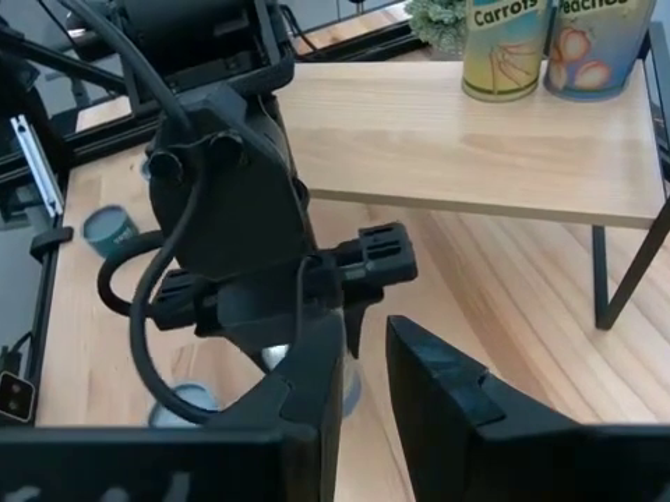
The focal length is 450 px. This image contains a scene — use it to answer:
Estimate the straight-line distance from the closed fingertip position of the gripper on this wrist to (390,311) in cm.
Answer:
35.3

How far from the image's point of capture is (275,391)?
6.8 centimetres

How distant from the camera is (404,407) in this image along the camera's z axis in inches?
3.51

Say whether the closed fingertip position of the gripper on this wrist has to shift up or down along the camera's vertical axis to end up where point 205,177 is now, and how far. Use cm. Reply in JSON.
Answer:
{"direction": "up", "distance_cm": 4.8}

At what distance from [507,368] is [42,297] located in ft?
1.789

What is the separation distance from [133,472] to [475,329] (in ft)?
1.388

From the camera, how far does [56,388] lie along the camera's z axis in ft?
1.541

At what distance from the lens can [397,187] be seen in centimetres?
35.9

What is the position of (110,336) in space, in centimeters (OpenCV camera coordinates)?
(-25.2, 9.6, 50.1)

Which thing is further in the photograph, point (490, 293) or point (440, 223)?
point (440, 223)

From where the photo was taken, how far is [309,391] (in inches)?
2.66

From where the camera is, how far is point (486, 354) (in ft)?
1.348

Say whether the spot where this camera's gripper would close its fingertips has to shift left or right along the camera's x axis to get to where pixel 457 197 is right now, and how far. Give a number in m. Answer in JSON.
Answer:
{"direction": "right", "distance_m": 0.083}

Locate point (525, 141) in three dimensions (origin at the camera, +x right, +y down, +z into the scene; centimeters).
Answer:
(15.3, -8.8, 36.5)

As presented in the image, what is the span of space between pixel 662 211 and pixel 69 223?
685mm

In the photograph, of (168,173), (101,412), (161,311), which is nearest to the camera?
(168,173)

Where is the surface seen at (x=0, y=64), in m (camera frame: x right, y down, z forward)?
(-0.447, -0.249, 0.591)

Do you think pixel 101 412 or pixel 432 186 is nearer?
pixel 432 186

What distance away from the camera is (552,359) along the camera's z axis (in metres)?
0.398

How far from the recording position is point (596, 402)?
1.209 ft

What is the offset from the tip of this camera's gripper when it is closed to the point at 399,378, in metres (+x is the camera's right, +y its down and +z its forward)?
(0.005, 0.007, -0.018)

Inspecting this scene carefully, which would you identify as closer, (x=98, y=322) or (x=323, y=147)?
(x=323, y=147)

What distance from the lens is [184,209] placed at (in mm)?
181

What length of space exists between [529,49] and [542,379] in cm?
27.2

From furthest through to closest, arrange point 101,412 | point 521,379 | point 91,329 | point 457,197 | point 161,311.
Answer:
point 91,329
point 101,412
point 521,379
point 457,197
point 161,311

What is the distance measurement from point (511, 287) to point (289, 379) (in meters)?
0.419

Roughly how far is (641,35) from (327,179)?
0.261m
